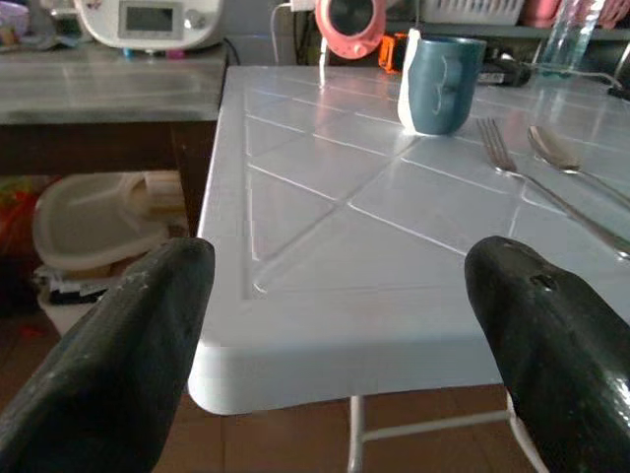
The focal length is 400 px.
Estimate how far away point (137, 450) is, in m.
0.063
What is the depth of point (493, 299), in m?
0.089
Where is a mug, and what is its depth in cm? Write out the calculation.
Position in the image: (440, 66)
Opposite edges: (430, 134), (447, 37)
Size in pixels = √((447 - 430)² + (134 - 37)²) = 98 px
True size ≈ 9.4 cm
Depth = focal length × true size / size in pixels = 400 × 9.4 / 98 = 38.4 cm
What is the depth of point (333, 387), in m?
0.181
